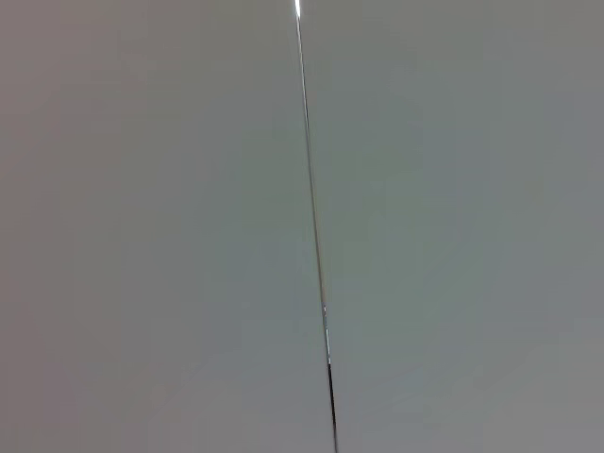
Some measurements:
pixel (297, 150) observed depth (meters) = 0.466
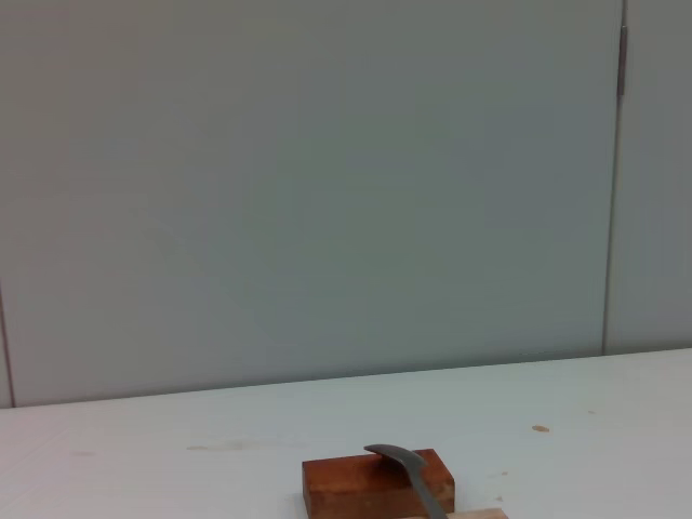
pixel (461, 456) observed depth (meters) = 0.329
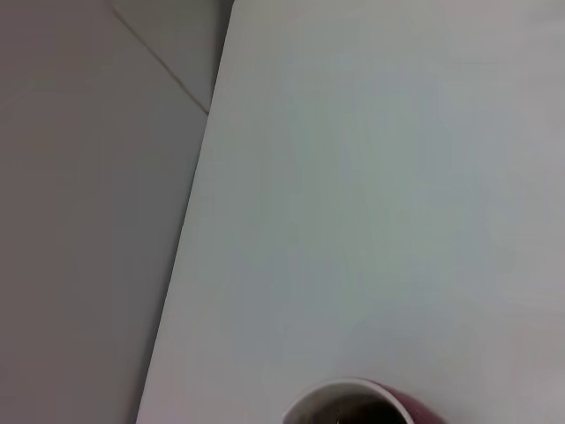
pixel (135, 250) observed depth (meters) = 0.467
